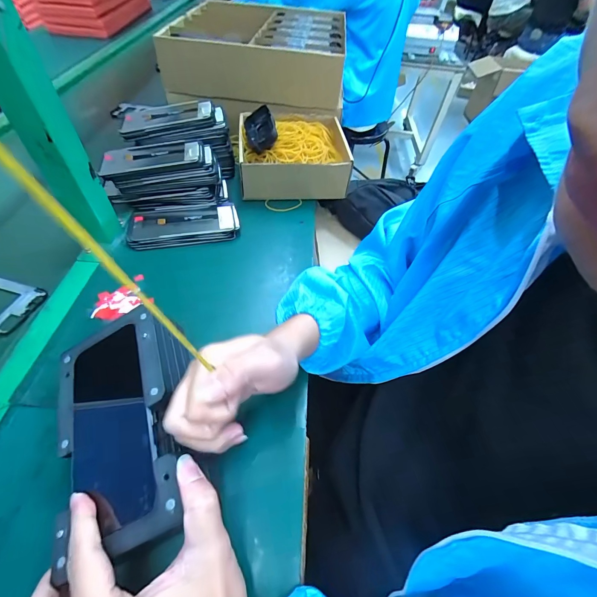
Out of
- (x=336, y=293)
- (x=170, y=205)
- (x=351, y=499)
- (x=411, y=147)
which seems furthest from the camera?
(x=411, y=147)

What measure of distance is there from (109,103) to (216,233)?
83.2 centimetres

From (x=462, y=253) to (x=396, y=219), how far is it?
0.171 metres

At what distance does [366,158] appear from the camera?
2088 millimetres

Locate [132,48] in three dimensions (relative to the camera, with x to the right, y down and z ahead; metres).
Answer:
(-0.599, -0.895, 1.072)

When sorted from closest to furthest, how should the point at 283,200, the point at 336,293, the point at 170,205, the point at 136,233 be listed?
the point at 336,293
the point at 136,233
the point at 170,205
the point at 283,200

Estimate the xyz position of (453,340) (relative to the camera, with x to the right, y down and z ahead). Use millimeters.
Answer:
(123, 34, 246)

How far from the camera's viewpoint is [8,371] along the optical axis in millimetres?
329

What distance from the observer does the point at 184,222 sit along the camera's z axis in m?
0.468

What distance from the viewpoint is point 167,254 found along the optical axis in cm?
45.9

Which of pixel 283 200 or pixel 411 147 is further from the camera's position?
pixel 411 147

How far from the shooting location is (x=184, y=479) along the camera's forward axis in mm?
197

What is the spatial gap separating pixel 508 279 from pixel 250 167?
16.38 inches

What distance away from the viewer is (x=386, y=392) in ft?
1.083

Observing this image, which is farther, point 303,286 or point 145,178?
point 145,178

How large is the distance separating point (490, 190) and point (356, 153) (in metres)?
2.027

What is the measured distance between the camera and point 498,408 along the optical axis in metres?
0.215

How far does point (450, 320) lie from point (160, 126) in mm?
541

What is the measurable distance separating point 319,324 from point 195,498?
18.3 cm

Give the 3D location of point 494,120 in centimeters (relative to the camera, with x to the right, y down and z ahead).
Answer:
(14.9, -13.5, 23.9)

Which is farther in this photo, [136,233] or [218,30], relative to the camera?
[218,30]

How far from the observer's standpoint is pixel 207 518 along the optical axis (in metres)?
0.189

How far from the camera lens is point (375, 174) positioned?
7.005ft
